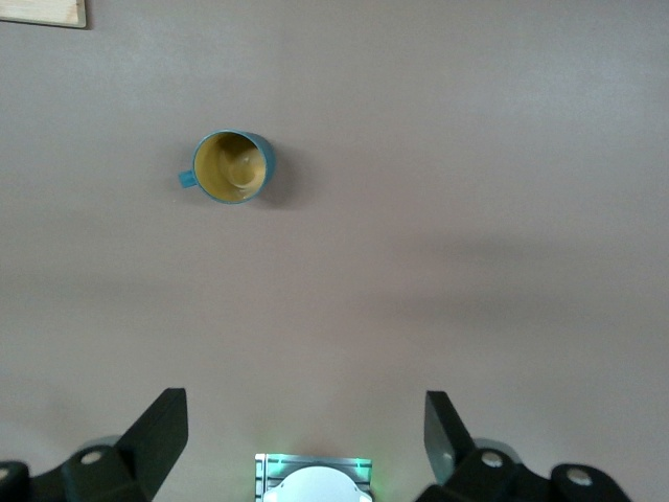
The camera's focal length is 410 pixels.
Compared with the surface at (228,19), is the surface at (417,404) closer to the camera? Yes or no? No
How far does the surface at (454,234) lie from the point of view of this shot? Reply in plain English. The surface at (454,234) lies at roughly 57.5 centimetres from the camera.
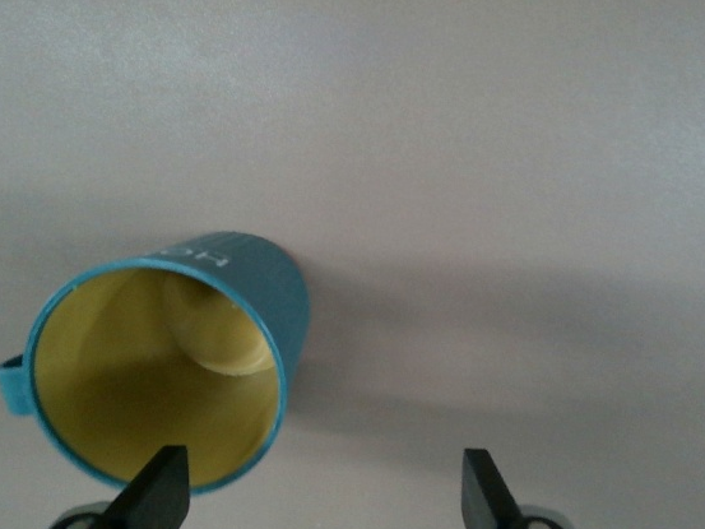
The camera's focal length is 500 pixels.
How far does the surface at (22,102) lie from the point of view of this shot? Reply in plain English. The surface at (22,102) lies at roughly 23.7 centimetres from the camera.
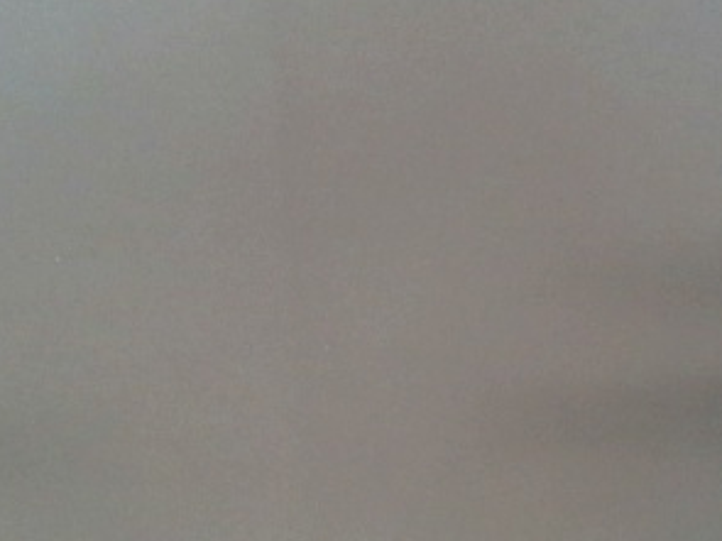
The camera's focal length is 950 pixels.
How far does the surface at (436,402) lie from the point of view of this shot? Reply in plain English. The surface at (436,402) lies at roughly 59.5 centimetres from the camera.
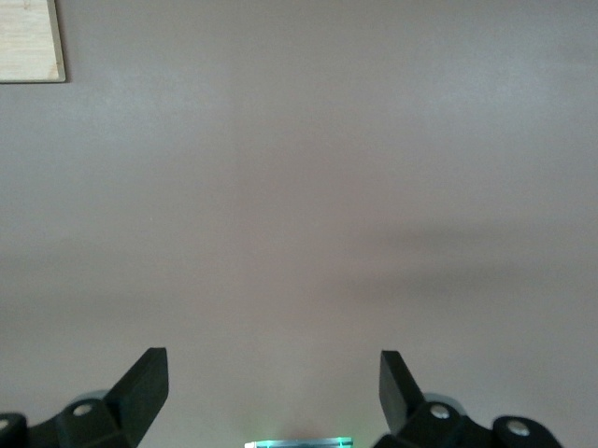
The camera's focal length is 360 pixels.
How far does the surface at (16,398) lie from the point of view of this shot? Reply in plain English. The surface at (16,398) lies at roughly 62.5 centimetres from the camera.
